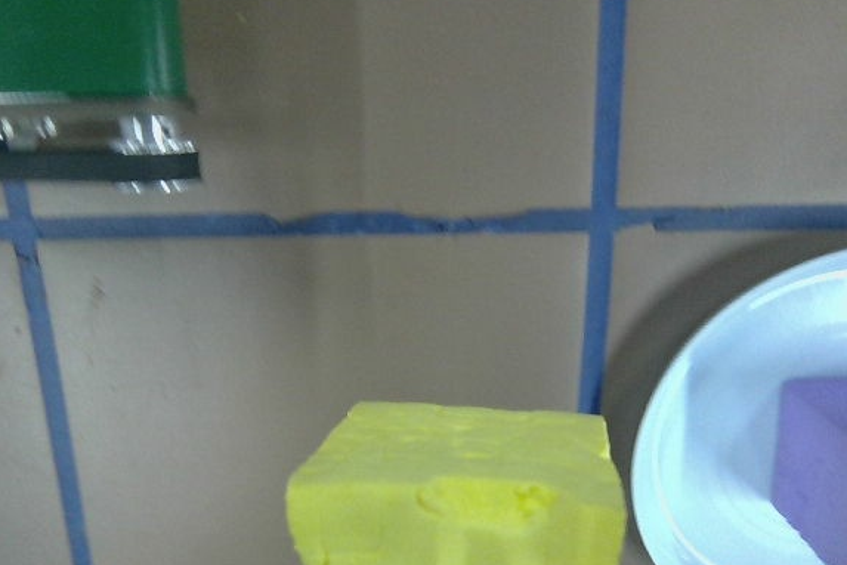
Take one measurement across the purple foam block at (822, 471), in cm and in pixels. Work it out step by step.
Physical size ≈ 7.1 cm
Opposite edges: (822, 379), (822, 559)
Apparent size = 559 - 379 = 180 px
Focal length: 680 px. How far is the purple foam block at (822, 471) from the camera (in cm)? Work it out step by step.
Depth = focal length · physical size / apparent size = 680 · 7.1 / 180 = 26.8 cm
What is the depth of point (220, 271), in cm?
29.1
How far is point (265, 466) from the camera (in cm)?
31.9
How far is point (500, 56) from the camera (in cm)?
25.8
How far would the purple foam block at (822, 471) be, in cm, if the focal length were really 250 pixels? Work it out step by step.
Depth = focal length · physical size / apparent size = 250 · 7.1 / 180 = 9.9 cm
